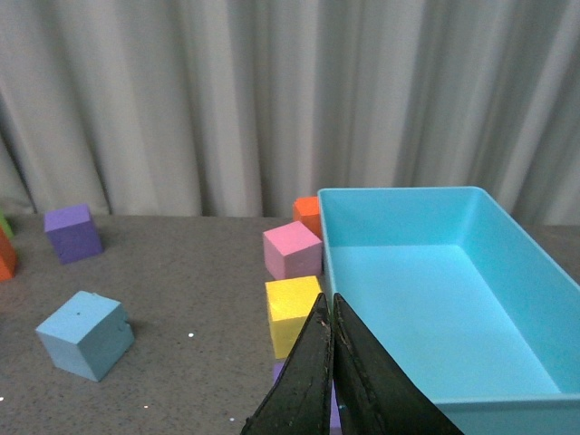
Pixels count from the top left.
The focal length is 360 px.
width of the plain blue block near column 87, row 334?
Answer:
I'd put it at 9.6 cm.
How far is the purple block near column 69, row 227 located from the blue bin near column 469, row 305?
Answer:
Best guess: 57.1 cm.
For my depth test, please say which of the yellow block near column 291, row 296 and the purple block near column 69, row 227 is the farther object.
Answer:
It would be the purple block.
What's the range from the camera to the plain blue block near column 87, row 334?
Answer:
Depth: 35.7 cm.
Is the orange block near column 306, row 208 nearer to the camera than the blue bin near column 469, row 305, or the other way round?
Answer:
The closer one is the blue bin.
